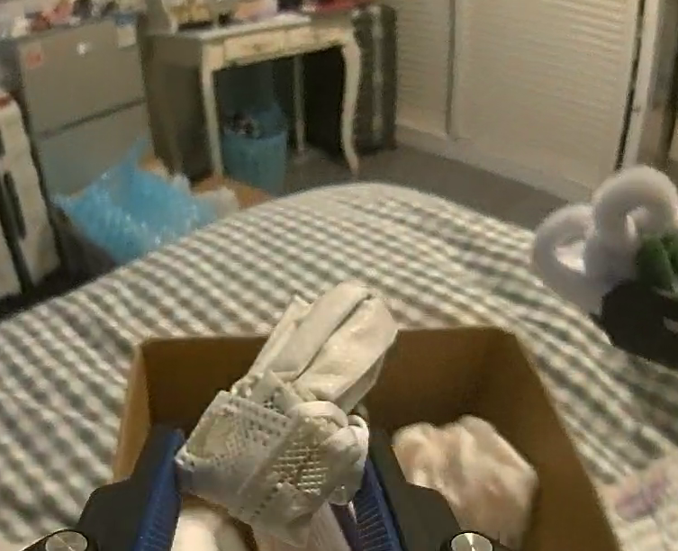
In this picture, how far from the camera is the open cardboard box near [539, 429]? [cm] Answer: 28.7
